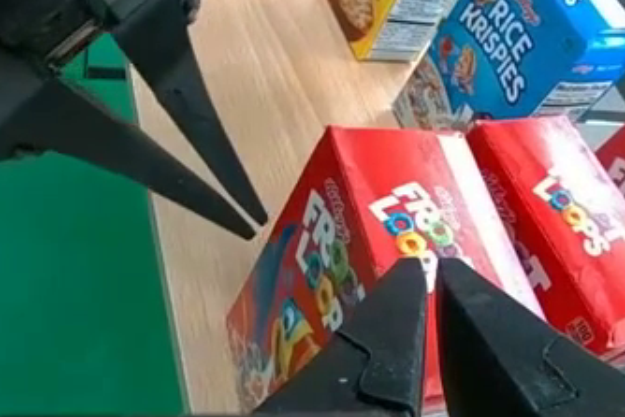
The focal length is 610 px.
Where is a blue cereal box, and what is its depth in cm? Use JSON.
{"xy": [534, 47], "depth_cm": 26.2}
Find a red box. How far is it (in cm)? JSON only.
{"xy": [614, 296], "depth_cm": 15.7}
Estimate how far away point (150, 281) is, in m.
0.389
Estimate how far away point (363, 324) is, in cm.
7.8
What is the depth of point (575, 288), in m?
0.158
